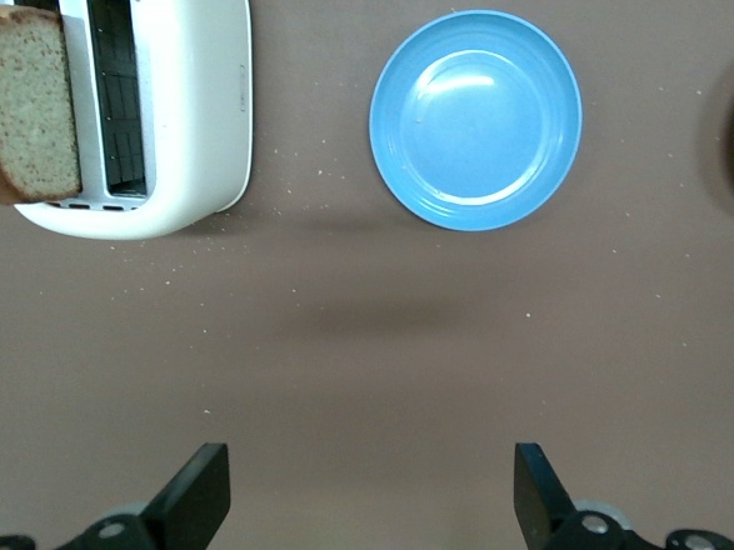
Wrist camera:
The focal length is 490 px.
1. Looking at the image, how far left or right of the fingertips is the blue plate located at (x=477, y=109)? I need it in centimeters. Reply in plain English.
The lateral offset of the blue plate located at (x=477, y=109) from the gripper fingertips is 8 cm right.
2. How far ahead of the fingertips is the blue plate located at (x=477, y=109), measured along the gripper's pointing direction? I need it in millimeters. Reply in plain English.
Along the tool axis, the blue plate located at (x=477, y=109) sits beyond the tool tip by 316 mm.
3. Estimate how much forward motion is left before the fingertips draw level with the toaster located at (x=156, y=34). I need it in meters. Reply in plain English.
In the pointing direction, the distance still to close between the jaws and the toaster located at (x=156, y=34) is 0.15 m.
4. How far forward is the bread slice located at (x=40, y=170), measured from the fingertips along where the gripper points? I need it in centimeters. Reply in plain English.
Along the tool axis, the bread slice located at (x=40, y=170) sits beyond the tool tip by 13 cm.
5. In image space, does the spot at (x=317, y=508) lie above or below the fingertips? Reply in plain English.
In the 2D image, the spot at (x=317, y=508) is below the fingertips.
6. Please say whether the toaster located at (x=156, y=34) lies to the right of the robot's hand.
nope
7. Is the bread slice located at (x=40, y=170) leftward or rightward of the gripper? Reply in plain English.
The side of the gripper that the bread slice located at (x=40, y=170) is on is the left.
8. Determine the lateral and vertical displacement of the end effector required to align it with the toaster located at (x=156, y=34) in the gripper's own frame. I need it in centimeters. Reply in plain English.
The sideways and vertical offset from the gripper's axis to the toaster located at (x=156, y=34) is 14 cm left and 19 cm up.
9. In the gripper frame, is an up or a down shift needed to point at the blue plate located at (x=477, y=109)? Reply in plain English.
In the gripper's own frame, the vertical direction toward the blue plate located at (x=477, y=109) is up.
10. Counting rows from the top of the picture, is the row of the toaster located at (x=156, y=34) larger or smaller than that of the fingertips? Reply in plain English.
The row number is smaller for the toaster located at (x=156, y=34).
